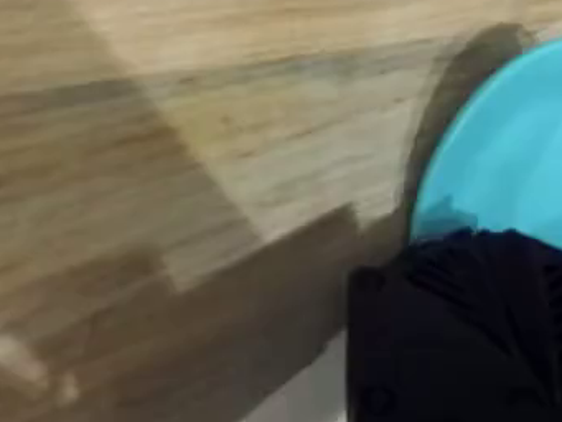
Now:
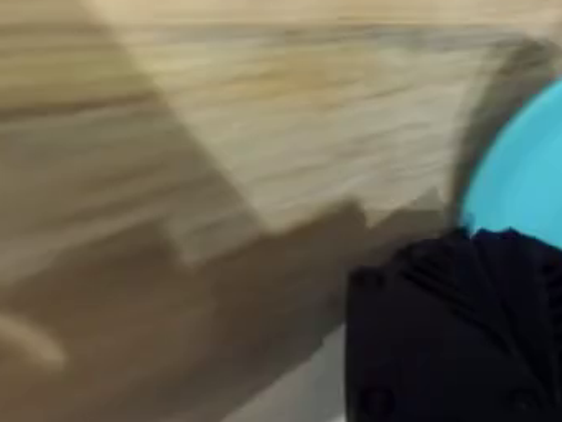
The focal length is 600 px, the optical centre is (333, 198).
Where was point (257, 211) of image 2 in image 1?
[168, 278]
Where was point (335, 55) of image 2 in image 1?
[249, 95]
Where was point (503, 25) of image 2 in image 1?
[450, 36]
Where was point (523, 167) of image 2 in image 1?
[472, 196]
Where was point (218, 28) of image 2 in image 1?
[96, 86]
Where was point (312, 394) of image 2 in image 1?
out of view
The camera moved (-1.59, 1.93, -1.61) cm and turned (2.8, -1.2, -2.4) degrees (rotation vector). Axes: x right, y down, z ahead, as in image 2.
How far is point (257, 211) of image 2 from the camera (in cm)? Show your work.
Match in image 1: (168, 278)
Lens distortion: small
Corrected for the turn = (168, 278) rotated by (-2.8, 1.2, 2.4) degrees = (176, 301)
Shift in y = 301 - 211 = 90 px
Pixels from centre = 301 - 198 = 103 px
Depth = (focal length * move down - pixels from centre * move ahead) / shift = (600 * 1.93 - 103 * (-1.61)) / 90 = (1158 - (-165.83)) / 90 = 1323.83 / 90 = 14.7 cm
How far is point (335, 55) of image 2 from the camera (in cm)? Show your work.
Match in image 1: (249, 95)
Lens distortion: small
Corrected for the turn = (249, 95) rotated by (-2.8, 1.2, 2.4) degrees = (266, 122)
Shift in x = 266 - 335 = -69 px
Pixels from centre = 266 - 333 = -67 px
Depth = (focal length * move right - pixels from centre * move ahead) / shift = (600 * (-1.59) - (-67) * (-1.61)) / (-69) = (-954 - 107.87) / (-69) = -1061.87 / (-69) = 15.4 cm
